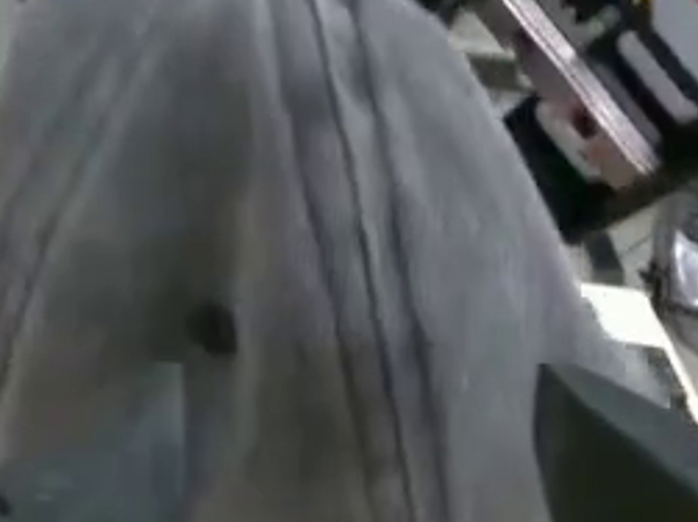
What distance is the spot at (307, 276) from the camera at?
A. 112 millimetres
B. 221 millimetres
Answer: A.
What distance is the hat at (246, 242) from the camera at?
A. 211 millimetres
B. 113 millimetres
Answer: B.
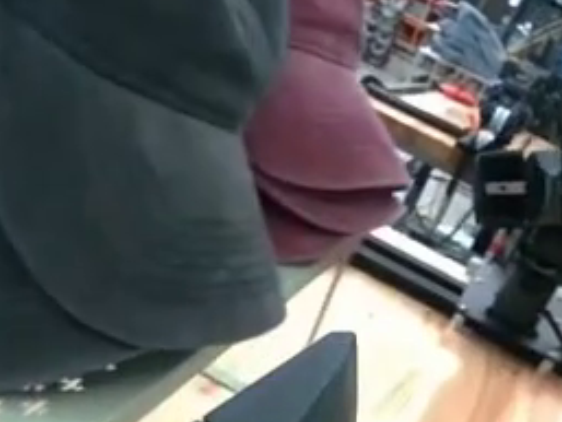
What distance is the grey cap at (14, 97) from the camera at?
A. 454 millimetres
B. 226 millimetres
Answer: B.
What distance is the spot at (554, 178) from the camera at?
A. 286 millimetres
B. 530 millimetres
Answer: B.
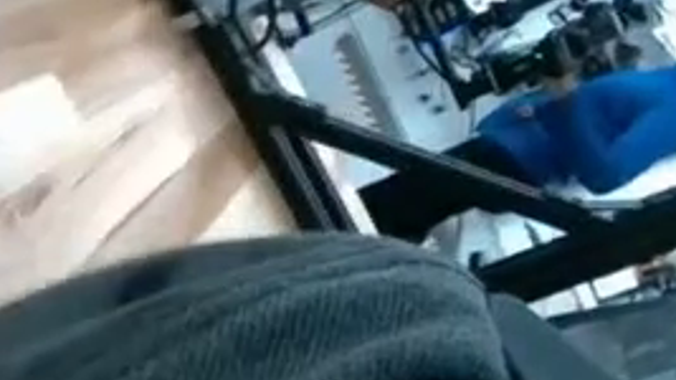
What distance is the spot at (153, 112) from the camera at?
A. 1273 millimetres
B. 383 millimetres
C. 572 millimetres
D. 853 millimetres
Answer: C.
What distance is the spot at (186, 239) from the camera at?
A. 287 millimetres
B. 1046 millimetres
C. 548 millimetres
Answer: C.
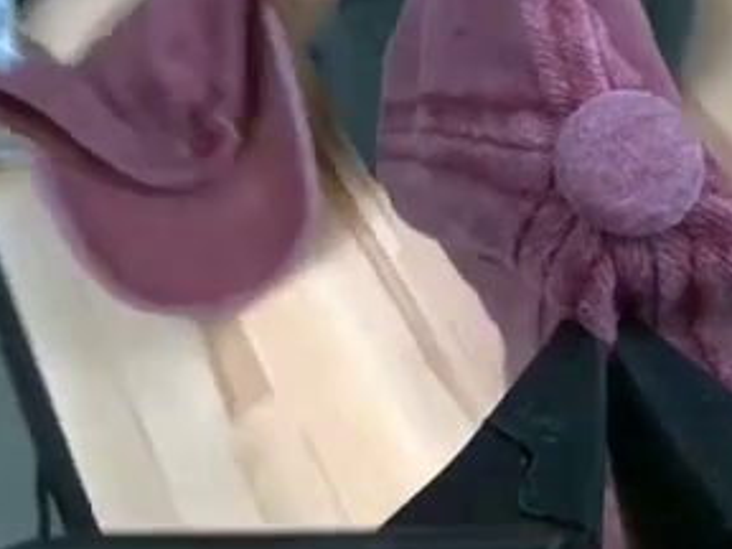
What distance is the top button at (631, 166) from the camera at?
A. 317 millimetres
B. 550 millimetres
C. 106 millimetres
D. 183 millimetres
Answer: C.
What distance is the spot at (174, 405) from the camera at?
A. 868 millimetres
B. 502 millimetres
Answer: B.
